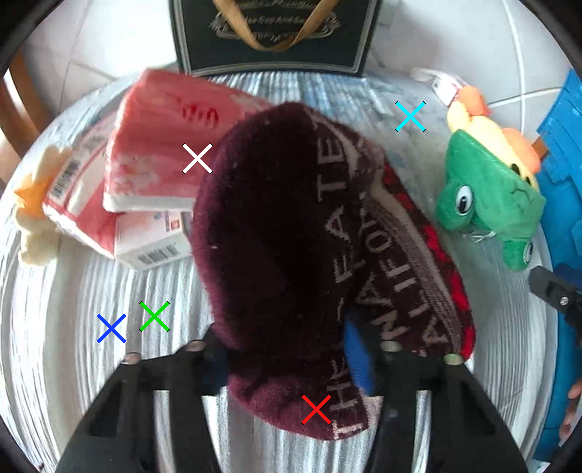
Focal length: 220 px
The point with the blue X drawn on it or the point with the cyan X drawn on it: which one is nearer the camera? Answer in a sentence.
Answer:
The point with the blue X drawn on it is closer.
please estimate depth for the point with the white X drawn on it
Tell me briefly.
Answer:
Roughly 82mm.
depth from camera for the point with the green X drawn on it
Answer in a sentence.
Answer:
I'd say 120mm.
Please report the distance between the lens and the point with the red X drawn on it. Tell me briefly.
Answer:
79mm or so.
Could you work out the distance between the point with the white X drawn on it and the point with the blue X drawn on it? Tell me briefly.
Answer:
Estimated: 131mm.
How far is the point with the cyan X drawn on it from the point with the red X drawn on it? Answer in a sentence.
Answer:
My estimate is 329mm.
